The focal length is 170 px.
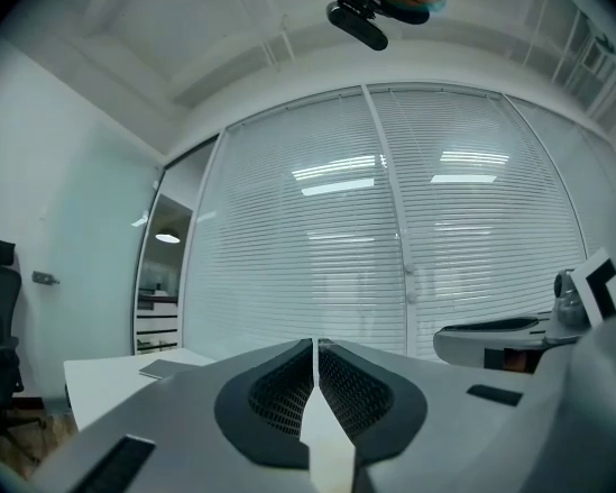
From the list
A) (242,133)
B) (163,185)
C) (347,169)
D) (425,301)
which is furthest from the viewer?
(163,185)

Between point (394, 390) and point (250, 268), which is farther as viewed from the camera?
point (250, 268)

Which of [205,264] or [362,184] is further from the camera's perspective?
[205,264]

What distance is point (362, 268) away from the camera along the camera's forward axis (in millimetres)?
589

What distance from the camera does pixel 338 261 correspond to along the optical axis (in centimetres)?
62.7

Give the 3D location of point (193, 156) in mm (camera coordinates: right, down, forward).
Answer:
(-1154, -916, 1432)

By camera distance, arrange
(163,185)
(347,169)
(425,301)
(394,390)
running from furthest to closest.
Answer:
(163,185) > (347,169) > (425,301) > (394,390)

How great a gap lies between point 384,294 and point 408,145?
0.698 metres

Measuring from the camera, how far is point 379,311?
0.527 m

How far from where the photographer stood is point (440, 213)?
1.785 ft

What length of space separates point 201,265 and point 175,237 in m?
1.199

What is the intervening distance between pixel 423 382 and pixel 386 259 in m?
0.574

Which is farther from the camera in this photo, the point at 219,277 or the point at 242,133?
the point at 242,133

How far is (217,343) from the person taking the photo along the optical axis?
68.7 cm

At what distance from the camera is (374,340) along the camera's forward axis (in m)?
0.502

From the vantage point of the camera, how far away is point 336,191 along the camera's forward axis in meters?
0.720

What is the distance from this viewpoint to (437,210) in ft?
1.810

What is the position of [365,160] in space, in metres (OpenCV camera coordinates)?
(0.264, -0.407, 0.723)

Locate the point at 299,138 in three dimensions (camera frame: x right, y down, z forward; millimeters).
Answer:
(-56, -635, 908)

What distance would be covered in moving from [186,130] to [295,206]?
2035mm

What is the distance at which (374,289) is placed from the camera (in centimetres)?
55.5

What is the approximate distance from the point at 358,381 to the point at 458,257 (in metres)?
0.663

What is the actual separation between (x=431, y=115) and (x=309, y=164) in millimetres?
760
